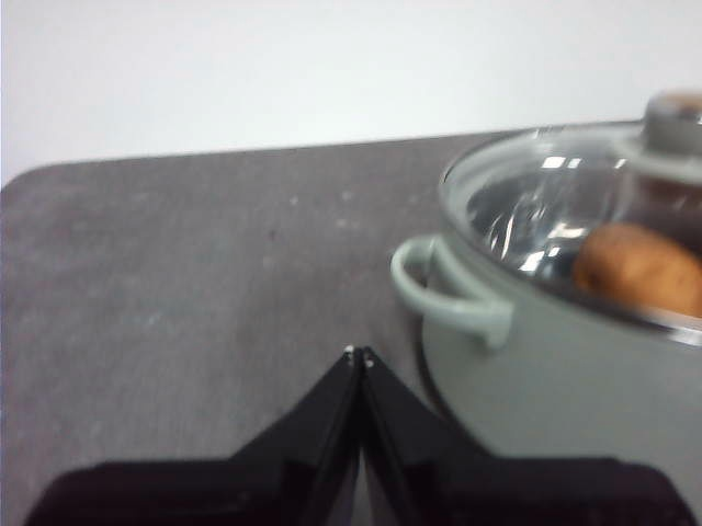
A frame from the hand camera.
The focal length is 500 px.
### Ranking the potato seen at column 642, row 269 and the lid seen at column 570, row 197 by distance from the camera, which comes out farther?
the lid

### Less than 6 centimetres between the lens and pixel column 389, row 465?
No.

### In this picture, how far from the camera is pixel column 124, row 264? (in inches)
Approximately 19.2 inches.

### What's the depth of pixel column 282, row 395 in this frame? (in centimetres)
Its depth is about 34.3 centimetres.

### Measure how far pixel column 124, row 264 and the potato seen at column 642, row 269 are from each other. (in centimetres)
Close to 43.9 centimetres.

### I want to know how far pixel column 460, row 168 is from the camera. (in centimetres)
Somewhere near 31.8 centimetres.

